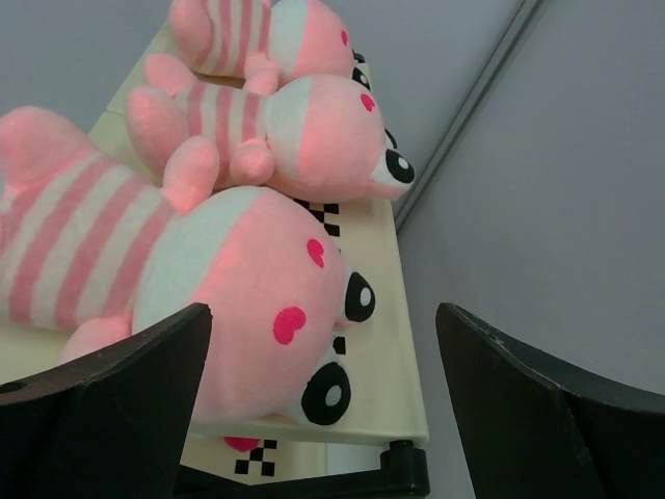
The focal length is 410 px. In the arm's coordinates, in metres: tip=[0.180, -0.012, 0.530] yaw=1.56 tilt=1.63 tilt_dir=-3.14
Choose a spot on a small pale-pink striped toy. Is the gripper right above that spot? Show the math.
Small pale-pink striped toy: pixel (268, 46)
Spot straight below the gripper: (301, 350)
Error right in the image ≈ -0.045 m
Error up in the image ≈ 0.307 m
Image right, in the arm's axes = (cos(yaw), sin(yaw)) = (cos(1.56), sin(1.56)) = (0.011, 1.000)
Image up, in the arm's axes = (-sin(yaw), cos(yaw)) = (-1.000, 0.011)
Move = error right · image right + error up · image up = -0.045 · (0.011, 1.000) + 0.307 · (-1.000, 0.011) = (-0.307, -0.042) m
Goal = tip + move = (0.180, -0.012) + (-0.307, -0.042) = (-0.127, -0.054) m
Length of the move = √((-0.307)² + (-0.042)²) = 0.310 m
Lined up (within 0.02 m)? 0.310 ≥ 0.02, so no
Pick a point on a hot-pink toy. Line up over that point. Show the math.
Hot-pink toy: pixel (107, 252)
Spot straight below the gripper: (301, 350)
Error right in the image ≈ -0.087 m
Error up in the image ≈ 0.033 m
Image right, in the arm's axes = (cos(yaw), sin(yaw)) = (cos(1.56), sin(1.56)) = (0.011, 1.000)
Image up, in the arm's axes = (-sin(yaw), cos(yaw)) = (-1.000, 0.011)
Move = error right · image right + error up · image up = -0.087 · (0.011, 1.000) + 0.033 · (-1.000, 0.011) = (-0.034, -0.087) m
Goal = tip + move = (0.180, -0.012) + (-0.034, -0.087) = (0.146, -0.099) m
Length of the move = √((-0.034)² + (-0.087)²) = 0.093 m
Already lined up (within 0.02 m)? 0.093 ≥ 0.02, so no
